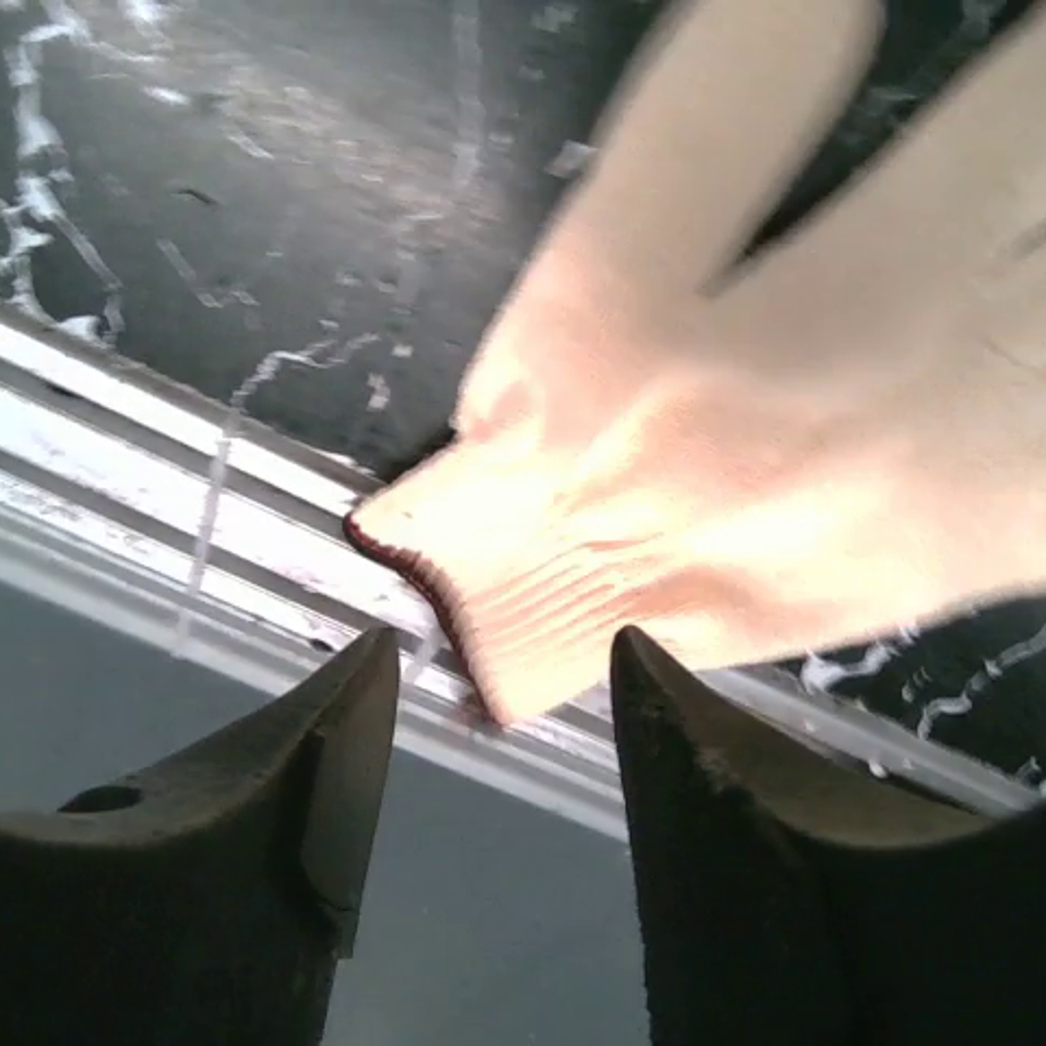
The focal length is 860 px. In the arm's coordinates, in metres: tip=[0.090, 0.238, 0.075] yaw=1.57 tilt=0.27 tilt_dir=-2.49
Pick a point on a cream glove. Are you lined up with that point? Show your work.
Cream glove: at (922, 415)
Spot straight below the gripper: (551, 466)
Offset right in the image: about 0.075 m
Offset up in the image: about 0.022 m
Image right, in the arm's axes = (cos(yaw), sin(yaw)) = (cos(1.57), sin(1.57)) = (0.001, 1.000)
Image up, in the arm's axes = (-sin(yaw), cos(yaw)) = (-1.000, 0.001)
Move = offset right * image right + offset up * image up = 0.075 * (0.001, 1.000) + 0.022 * (-1.000, 0.001) = (-0.022, 0.075) m
New position = tip + move = (0.090, 0.238) + (-0.022, 0.075) = (0.068, 0.313) m
Length of the move = sqrt((-0.022)^2 + 0.075^2) = 0.078 m
Lined up (within 0.02 m)? 0.078 >= 0.02, so no
